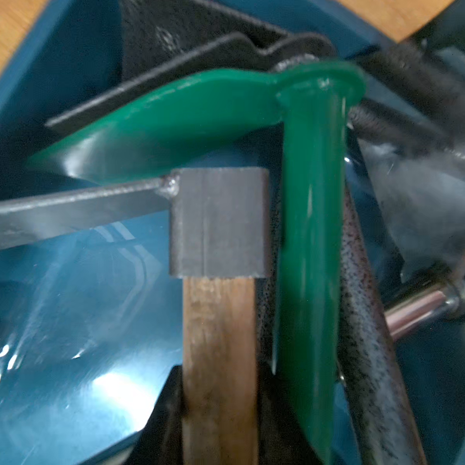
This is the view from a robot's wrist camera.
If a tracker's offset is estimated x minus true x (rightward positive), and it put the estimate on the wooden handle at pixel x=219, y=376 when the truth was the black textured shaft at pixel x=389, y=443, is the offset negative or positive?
Negative
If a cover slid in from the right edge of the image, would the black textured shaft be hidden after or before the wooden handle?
Before
